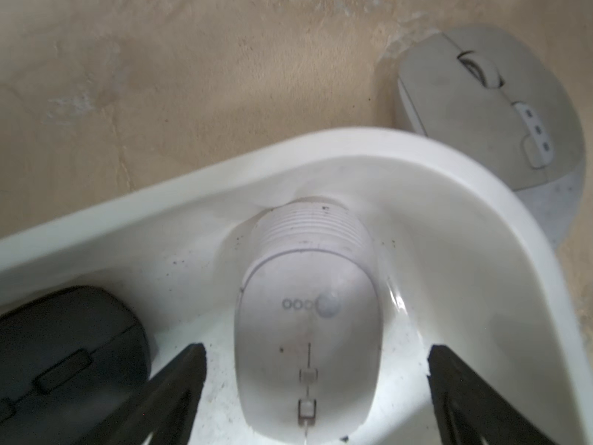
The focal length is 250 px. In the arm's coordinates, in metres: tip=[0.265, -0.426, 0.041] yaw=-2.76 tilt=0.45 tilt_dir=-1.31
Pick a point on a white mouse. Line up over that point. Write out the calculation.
White mouse: pixel (480, 98)
Going straight down, the gripper lands at: (321, 357)
Error right in the image: about 0.056 m
Error up in the image: about 0.089 m
Image right, in the arm's axes = (cos(yaw), sin(yaw)) = (cos(-2.76), sin(-2.76)) = (-0.928, -0.372)
Image up, in the arm's axes = (-sin(yaw), cos(yaw)) = (0.372, -0.928)
Move = error right * image right + error up * image up = 0.056 * (-0.928, -0.372) + 0.089 * (0.372, -0.928) = (-0.019, -0.103) m
Goal = tip + move = (0.265, -0.426) + (-0.019, -0.103) = (0.246, -0.529) m
Distance to move = sqrt((-0.019)^2 + (-0.103)^2) = 0.105 m
Already lined up (within 0.02 m)? 0.105 >= 0.02, so no
